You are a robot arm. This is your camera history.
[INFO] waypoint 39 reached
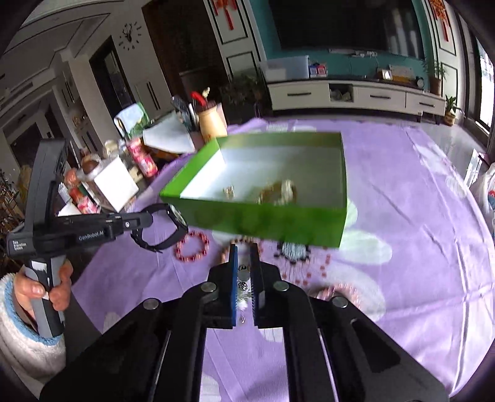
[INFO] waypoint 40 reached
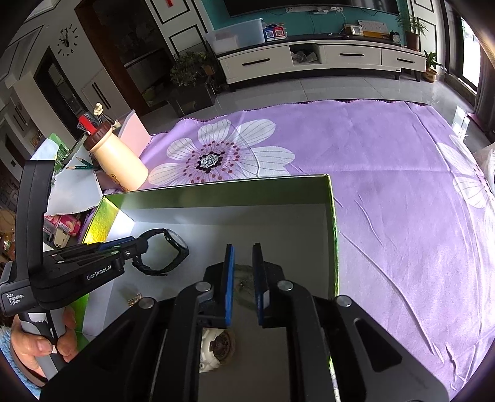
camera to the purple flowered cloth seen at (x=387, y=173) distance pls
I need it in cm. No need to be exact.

19

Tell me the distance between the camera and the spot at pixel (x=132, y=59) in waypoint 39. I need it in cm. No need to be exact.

191

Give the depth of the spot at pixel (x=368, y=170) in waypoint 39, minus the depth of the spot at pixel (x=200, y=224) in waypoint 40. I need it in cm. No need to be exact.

9

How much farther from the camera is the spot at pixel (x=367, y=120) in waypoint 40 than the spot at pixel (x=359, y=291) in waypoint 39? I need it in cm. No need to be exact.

8

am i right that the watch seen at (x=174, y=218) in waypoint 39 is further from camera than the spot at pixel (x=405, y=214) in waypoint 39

No.

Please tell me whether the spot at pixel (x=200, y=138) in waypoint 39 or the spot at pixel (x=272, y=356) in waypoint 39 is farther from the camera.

spot at pixel (x=200, y=138) in waypoint 39

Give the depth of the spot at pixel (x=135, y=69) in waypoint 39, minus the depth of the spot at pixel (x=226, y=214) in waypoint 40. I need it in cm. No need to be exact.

184

